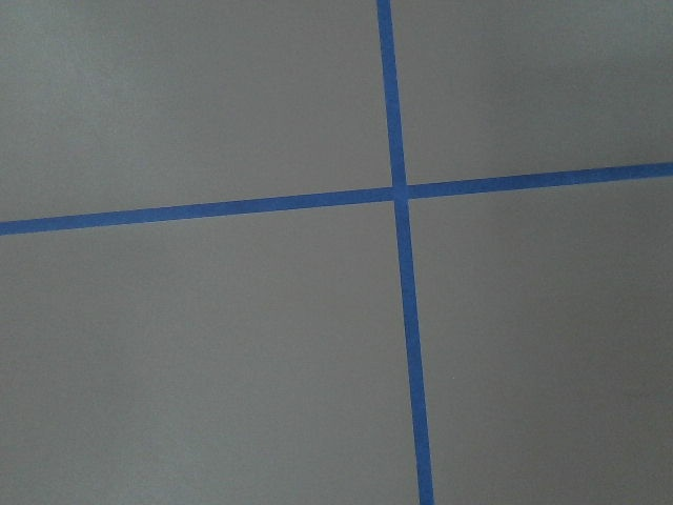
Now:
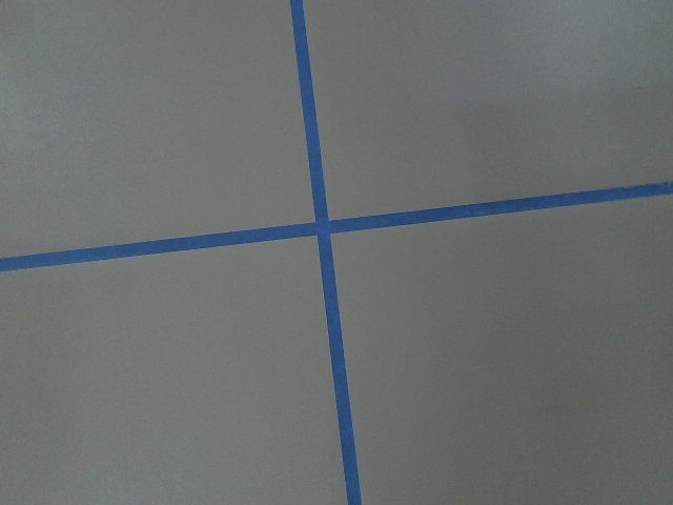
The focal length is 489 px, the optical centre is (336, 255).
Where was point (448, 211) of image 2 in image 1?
[536, 179]
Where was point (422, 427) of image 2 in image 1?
[499, 406]
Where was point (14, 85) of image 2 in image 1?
[88, 40]
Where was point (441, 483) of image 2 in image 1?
[517, 464]
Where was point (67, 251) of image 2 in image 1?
[139, 211]
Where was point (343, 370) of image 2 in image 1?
[417, 343]
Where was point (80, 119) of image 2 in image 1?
[153, 75]
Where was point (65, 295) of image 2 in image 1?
[136, 254]
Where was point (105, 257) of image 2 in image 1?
[177, 217]
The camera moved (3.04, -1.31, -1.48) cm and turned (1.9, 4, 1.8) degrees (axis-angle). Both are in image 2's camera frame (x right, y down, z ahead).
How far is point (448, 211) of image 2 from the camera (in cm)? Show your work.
In image 1: (536, 179)
Lens distortion: small
With the camera's turn undone = (536, 179) rotated by (-1.9, -4, -1.8) degrees = (494, 192)
Shift in x = 494 - 448 = 46 px
Pixels from centre = 494 - 336 = 158 px
Depth = (focal length * move right - pixels from centre * move ahead) / shift = (489 * 3.04 - 158 * (-1.48)) / 46 = (1486.56 - (-233.84)) / 46 = 1720.4 / 46 = 37.4 cm
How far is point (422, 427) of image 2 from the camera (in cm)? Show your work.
In image 1: (499, 406)
Lens distortion: small
With the camera's turn undone = (499, 406) rotated by (-1.9, -4, -1.8) degrees = (468, 416)
Shift in x = 468 - 422 = 46 px
Pixels from centre = 468 - 336 = 132 px
Depth = (focal length * move right - pixels from centre * move ahead) / shift = (489 * 3.04 - 132 * (-1.48)) / 46 = (1486.56 - (-195.36)) / 46 = 1681.92 / 46 = 36.6 cm
